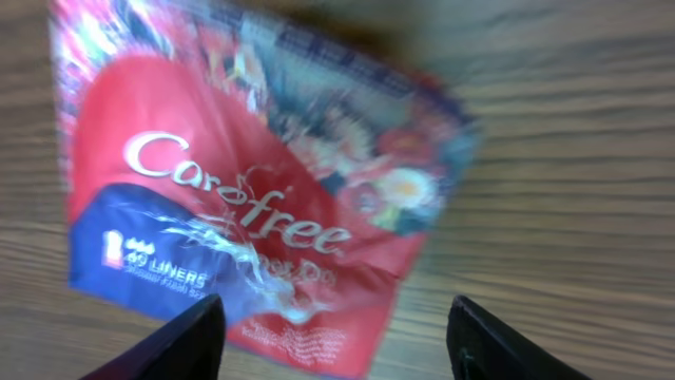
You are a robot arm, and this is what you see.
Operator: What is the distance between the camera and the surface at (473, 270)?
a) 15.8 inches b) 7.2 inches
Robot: b
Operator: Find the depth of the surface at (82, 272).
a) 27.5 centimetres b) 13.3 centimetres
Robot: b
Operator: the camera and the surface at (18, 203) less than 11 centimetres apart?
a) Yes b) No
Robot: b
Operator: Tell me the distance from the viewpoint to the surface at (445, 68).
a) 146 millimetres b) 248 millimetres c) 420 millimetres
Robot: a
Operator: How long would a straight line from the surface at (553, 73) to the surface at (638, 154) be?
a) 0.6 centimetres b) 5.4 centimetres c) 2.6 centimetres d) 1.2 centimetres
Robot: b
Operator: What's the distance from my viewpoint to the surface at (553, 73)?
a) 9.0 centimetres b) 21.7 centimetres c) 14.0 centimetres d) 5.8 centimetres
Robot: c
